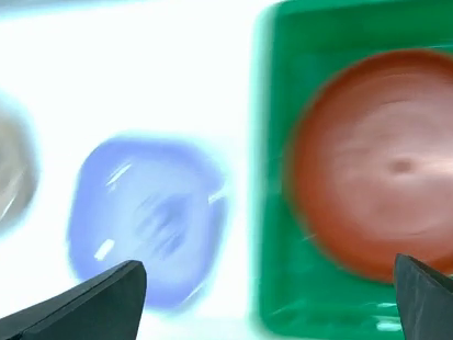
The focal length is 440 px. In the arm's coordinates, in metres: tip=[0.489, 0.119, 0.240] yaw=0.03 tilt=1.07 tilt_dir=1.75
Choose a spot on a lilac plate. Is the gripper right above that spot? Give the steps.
Lilac plate: at (148, 203)
Going straight down, the gripper lands at: (346, 278)
Offset right in the image ≈ -0.180 m
Offset up in the image ≈ 0.070 m
Image right, in the arm's axes = (cos(yaw), sin(yaw)) = (cos(0.03), sin(0.03)) = (1.000, 0.030)
Image up, in the arm's axes = (-sin(yaw), cos(yaw)) = (-0.030, 1.000)
Move = offset right · image right + offset up · image up = -0.180 · (1.000, 0.030) + 0.070 · (-0.030, 1.000) = (-0.182, 0.065) m
New position = tip + move = (0.489, 0.119) + (-0.182, 0.065) = (0.307, 0.184) m
Distance to move = √((-0.182)² + 0.065²) = 0.193 m
Lined up (within 0.02 m)? 0.193 ≥ 0.02, so no
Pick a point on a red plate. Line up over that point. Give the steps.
Red plate: at (405, 163)
Going straight down, the gripper lands at: (346, 278)
Offset right in the image ≈ 0.050 m
Offset up in the image ≈ 0.085 m
Image right, in the arm's axes = (cos(yaw), sin(yaw)) = (cos(0.03), sin(0.03)) = (1.000, 0.030)
Image up, in the arm's axes = (-sin(yaw), cos(yaw)) = (-0.030, 1.000)
Move = offset right · image right + offset up · image up = 0.050 · (1.000, 0.030) + 0.085 · (-0.030, 1.000) = (0.047, 0.087) m
New position = tip + move = (0.489, 0.119) + (0.047, 0.087) = (0.536, 0.206) m
Distance to move = √(0.047² + 0.087²) = 0.099 m
Lined up to begin with (within 0.02 m)? 0.099 ≥ 0.02, so no
